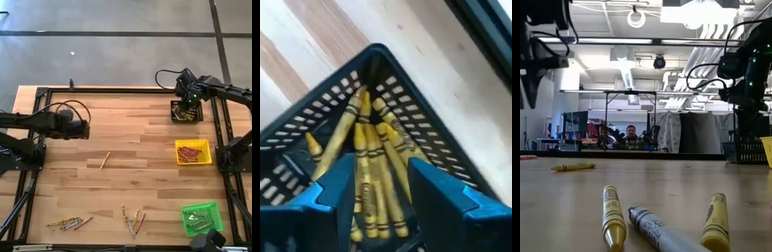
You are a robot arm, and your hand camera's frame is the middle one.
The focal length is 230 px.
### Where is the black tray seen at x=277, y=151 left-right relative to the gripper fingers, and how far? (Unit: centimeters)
Left 7.1 centimeters.

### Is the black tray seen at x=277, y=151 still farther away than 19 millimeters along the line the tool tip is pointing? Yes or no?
Yes.

